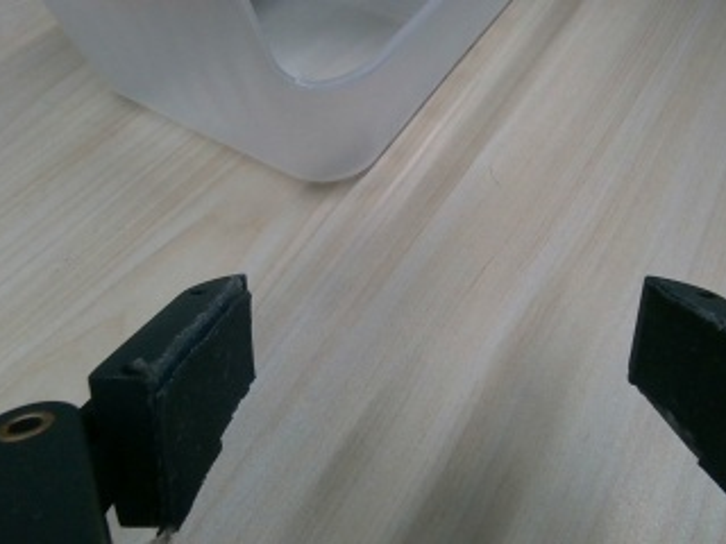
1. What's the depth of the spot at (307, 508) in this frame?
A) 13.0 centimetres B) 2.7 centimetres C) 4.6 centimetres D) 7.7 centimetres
A) 13.0 centimetres
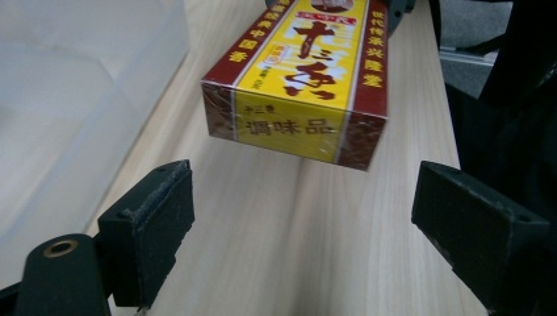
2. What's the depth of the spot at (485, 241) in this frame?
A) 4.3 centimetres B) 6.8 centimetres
B) 6.8 centimetres
